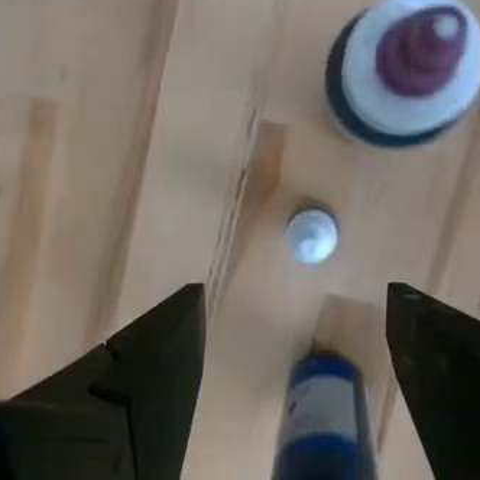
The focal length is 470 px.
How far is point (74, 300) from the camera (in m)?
0.215
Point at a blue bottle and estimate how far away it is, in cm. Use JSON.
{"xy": [324, 411], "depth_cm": 15.5}
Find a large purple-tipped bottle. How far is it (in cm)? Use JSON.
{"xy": [408, 64], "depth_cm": 8.4}
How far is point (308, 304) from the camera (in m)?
0.200
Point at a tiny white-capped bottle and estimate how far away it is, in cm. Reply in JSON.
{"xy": [314, 234], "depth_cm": 15.5}
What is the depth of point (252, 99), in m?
0.192
